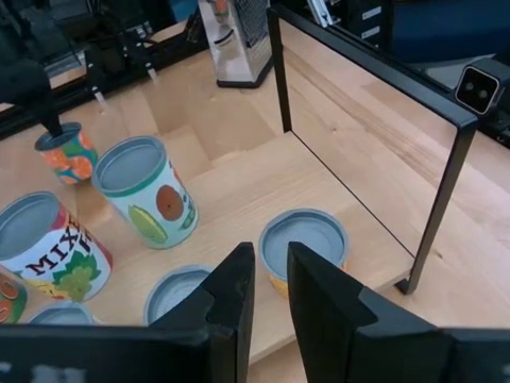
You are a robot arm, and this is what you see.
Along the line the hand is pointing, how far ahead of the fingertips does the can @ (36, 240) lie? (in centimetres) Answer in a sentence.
Along where the gripper points, the separation between its tips and the can @ (36, 240) is 12.7 centimetres.
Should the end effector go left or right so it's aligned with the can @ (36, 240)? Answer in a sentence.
Measured against the claw, the can @ (36, 240) lies left.
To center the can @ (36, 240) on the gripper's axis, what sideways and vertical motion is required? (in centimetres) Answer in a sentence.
To center the can @ (36, 240) on the tool axis, the gripper moves 15.8 centimetres to the left and 6.1 centimetres down.
